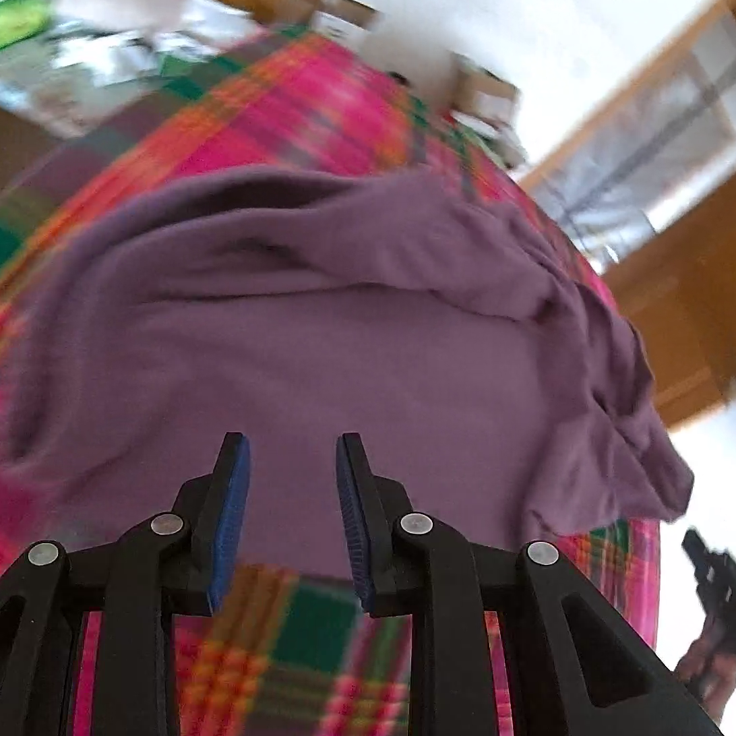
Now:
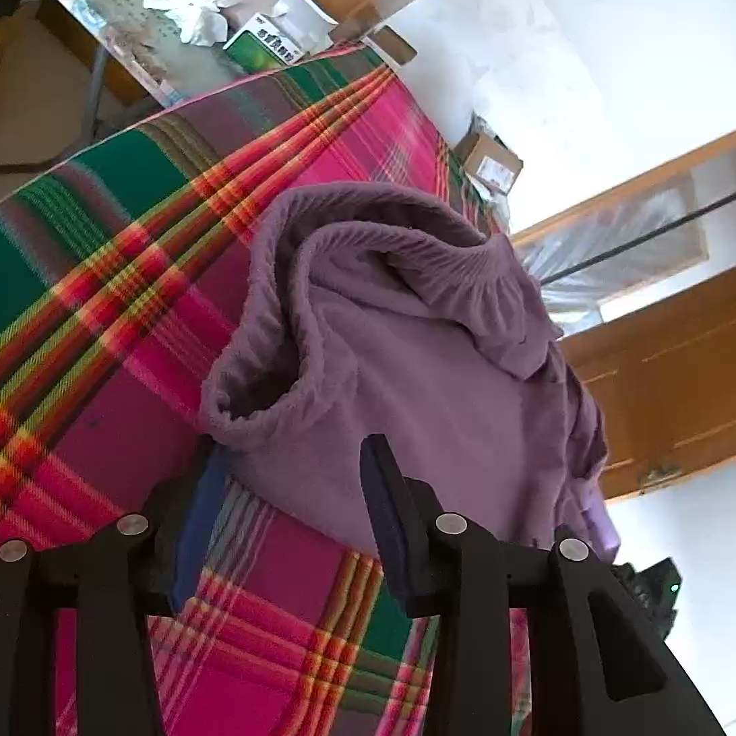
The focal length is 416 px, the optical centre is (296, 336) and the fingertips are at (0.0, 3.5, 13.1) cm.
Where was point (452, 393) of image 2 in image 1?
[395, 362]
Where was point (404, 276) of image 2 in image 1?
[287, 252]
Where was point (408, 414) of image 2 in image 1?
[306, 401]
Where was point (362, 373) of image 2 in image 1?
[216, 374]
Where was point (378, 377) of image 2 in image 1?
[244, 372]
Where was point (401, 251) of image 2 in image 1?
[260, 231]
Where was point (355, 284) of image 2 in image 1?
[204, 283]
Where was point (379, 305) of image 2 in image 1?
[251, 293]
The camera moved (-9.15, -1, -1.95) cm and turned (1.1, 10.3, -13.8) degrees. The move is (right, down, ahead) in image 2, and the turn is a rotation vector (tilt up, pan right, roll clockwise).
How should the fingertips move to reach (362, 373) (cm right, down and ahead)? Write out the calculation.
Same point in image 1: (216, 374)
Lens distortion: small
With the camera's turn undone = (216, 374) rotated by (-1.1, -10.3, 13.8) degrees = (127, 354)
Shift in x = 127 − 362 = -235 px
Pixels from centre = 127 − 296 = -169 px
Depth = (focal length × move right − pixels from centre × move ahead) / shift = (416 × (-9.15) − (-169) × (-1.95)) / (-235) = (-3806.4 − 329.55) / (-235) = -4135.95 / (-235) = 17.6 cm
Right of the camera = (x − centre x) × depth / focal length = (362 − 296) × 17.6 / 416 = 2.8 cm
Down from the camera = (y − centre y) × depth / focal length = (373 − 336) × 17.6 / 416 = 1.6 cm
From the fingertips = (right, down, depth) − fingertips = (2.8, 1.6, 17.6) − (0.0, 3.5, 13.1) = (2.8, -1.9, 4.5) cm
Between the fingers? no
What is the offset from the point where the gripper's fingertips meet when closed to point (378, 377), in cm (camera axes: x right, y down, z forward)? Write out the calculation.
Same point in image 1: (244, 372)
Lens distortion: small
With the camera's turn undone = (244, 372) rotated by (-1.1, -10.3, 13.8) degrees = (157, 358)
Shift in x = 157 − 378 = -221 px
Pixels from centre = 157 − 296 = -139 px
Depth = (focal length × move right − pixels from centre × move ahead) / shift = (416 × (-9.15) − (-139) × (-1.95)) / (-221) = (-3806.4 − 271.05) / (-221) = -4077.45 / (-221) = 18.4 cm
Right of the camera = (x − centre x) × depth / focal length = (378 − 296) × 18.4 / 416 = 3.6 cm
Down from the camera = (y − centre y) × depth / focal length = (377 − 336) × 18.4 / 416 = 1.8 cm
From the fingertips = (right, down, depth) − fingertips = (3.6, 1.8, 18.4) − (0.0, 3.5, 13.1) = (3.6, -1.7, 5.3) cm
Between the fingers? no
